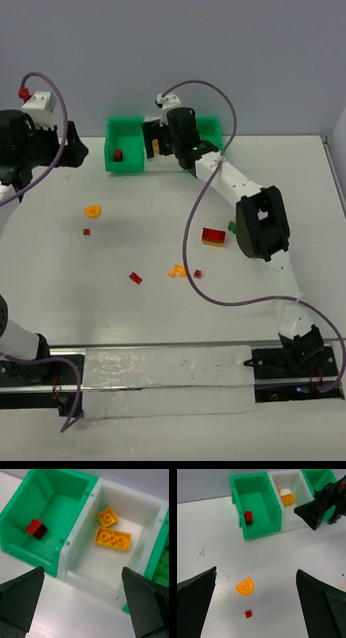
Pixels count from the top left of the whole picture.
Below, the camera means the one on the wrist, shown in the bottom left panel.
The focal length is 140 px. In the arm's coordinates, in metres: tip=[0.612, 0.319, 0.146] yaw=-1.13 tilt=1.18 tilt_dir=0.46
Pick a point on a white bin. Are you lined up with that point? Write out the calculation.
White bin: at (74, 553)
Spot straight below the gripper: (87, 578)
Gap right in the image ≈ -0.023 m
Gap up in the image ≈ 0.042 m
Image right, in the arm's axes = (cos(yaw), sin(yaw)) = (cos(-1.13), sin(-1.13)) = (0.427, -0.904)
Image up, in the arm's axes = (-sin(yaw), cos(yaw)) = (0.904, 0.427)
Move = gap right × image right + gap up × image up = -0.023 × (0.427, -0.904) + 0.042 × (0.904, 0.427) = (0.028, 0.039) m
Goal = tip + move = (0.612, 0.319) + (0.028, 0.039) = (0.640, 0.358) m
Length of the move = √(0.028² + 0.039²) = 0.048 m
Lined up (within 0.02 m)? 0.048 ≥ 0.02, so no
